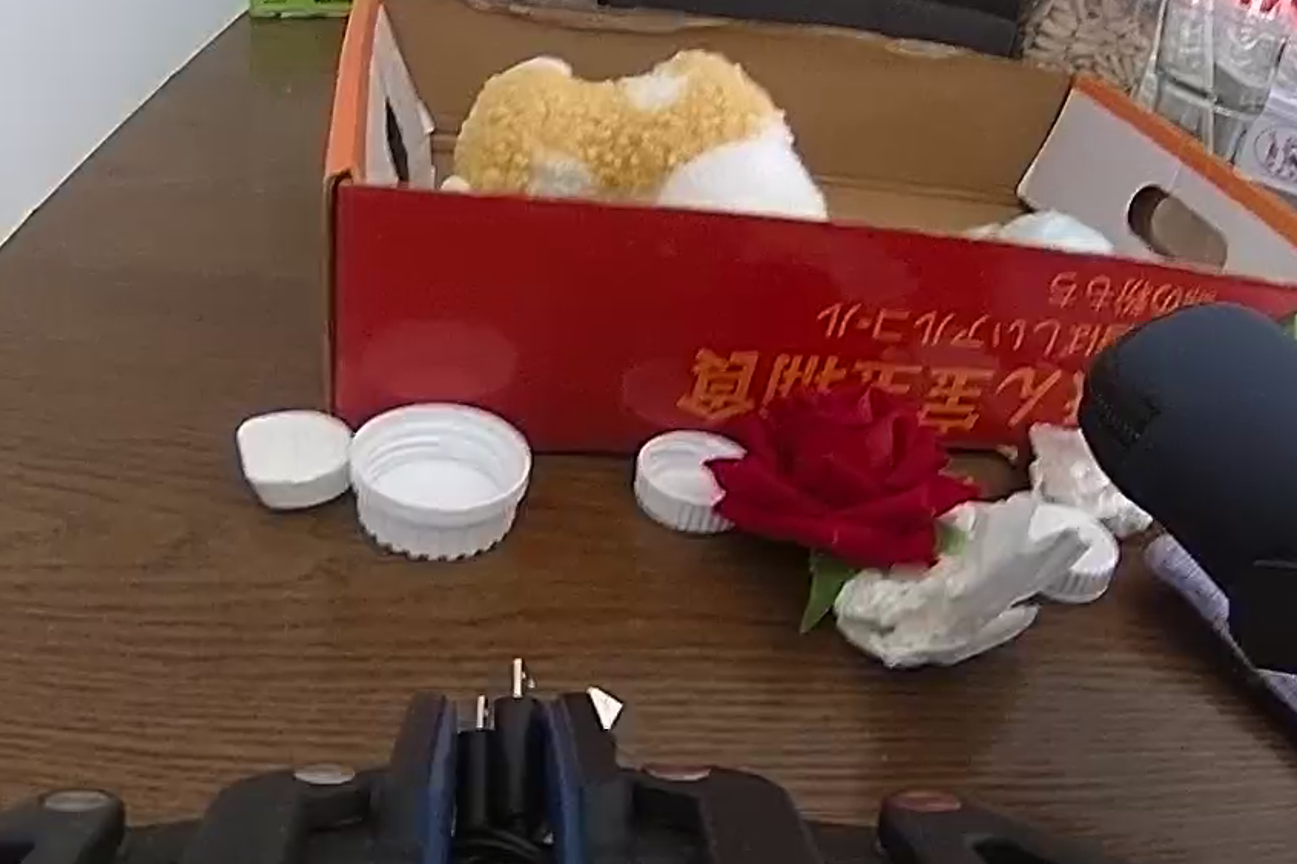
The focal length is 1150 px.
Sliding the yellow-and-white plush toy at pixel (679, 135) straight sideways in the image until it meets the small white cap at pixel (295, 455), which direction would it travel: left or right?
Left.

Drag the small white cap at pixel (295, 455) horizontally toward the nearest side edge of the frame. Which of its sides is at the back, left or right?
Right.

